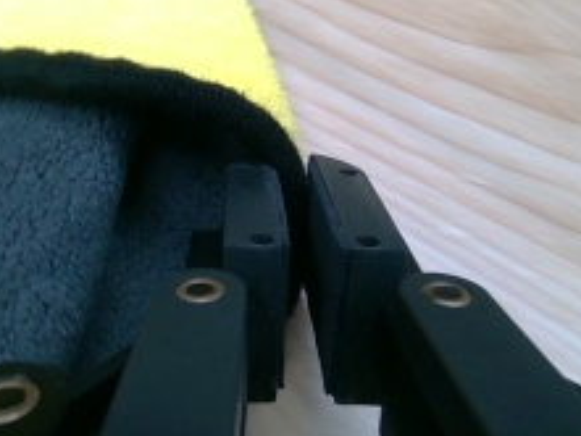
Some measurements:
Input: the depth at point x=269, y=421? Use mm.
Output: 105 mm
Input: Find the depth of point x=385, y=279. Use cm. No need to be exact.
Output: 7 cm
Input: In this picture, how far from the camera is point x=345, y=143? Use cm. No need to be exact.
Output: 13 cm
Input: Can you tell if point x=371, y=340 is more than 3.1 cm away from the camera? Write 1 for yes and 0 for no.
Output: 1
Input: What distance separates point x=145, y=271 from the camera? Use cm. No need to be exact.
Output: 9 cm
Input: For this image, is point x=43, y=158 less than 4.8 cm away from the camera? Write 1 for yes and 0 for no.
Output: 0
